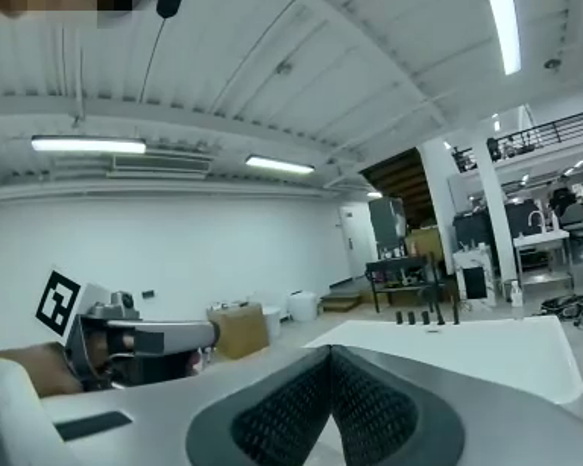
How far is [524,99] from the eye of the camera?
1.849 meters

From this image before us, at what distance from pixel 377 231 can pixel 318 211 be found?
5.503 ft

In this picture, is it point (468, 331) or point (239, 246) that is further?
point (239, 246)

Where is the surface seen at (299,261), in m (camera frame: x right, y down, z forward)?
(0.166, 0.607, 4.805)

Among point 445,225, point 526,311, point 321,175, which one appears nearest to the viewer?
point 526,311

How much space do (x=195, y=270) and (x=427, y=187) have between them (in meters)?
4.574

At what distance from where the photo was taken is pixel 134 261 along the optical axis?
308.9cm

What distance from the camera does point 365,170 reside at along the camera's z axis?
4.534m

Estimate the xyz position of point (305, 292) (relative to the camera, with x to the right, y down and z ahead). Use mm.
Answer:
(275, 1211, 4599)

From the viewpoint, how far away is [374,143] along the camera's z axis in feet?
11.745

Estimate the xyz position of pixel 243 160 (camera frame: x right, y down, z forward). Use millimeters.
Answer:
(-789, -1167, 3659)

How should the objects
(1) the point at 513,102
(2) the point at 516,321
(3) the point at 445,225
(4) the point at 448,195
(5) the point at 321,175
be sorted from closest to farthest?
(2) the point at 516,321
(1) the point at 513,102
(3) the point at 445,225
(4) the point at 448,195
(5) the point at 321,175

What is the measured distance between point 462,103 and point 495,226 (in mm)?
1837

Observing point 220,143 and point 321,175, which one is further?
point 321,175

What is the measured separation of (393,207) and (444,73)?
244.0 centimetres

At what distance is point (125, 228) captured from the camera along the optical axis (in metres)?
3.094

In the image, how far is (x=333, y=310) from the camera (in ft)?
14.374

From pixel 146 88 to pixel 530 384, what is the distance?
315.0cm

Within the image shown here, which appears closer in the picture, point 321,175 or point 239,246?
point 239,246

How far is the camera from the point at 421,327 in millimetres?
1264

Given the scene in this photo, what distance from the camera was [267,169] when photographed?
13.792 ft

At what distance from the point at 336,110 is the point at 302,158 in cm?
138.3

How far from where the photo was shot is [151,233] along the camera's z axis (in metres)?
3.290
